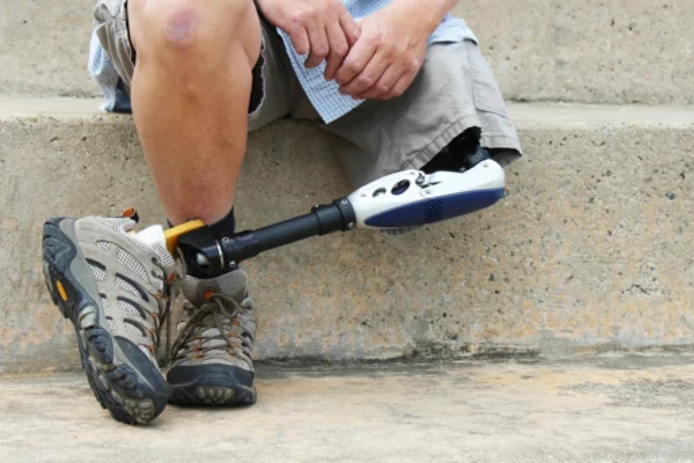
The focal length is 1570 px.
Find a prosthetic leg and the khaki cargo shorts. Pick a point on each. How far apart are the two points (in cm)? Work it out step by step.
Prosthetic leg: at (360, 207), depth: about 216.6 cm
Khaki cargo shorts: at (367, 125), depth: about 230.4 cm
Offset in the image plane: about 12.0 cm
Depth offset = 230.4 - 216.6 = 13.8 cm
Total distance = sqrt(offset in the image plane^2 + depth offset^2) = sqrt(12.0^2 + 13.8^2) = 18.3 cm
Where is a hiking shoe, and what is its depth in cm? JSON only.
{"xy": [111, 306], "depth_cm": 195.9}
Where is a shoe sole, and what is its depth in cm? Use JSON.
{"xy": [96, 340], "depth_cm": 190.6}
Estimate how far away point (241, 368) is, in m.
2.11
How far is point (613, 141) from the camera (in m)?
2.48
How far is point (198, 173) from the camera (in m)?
2.06
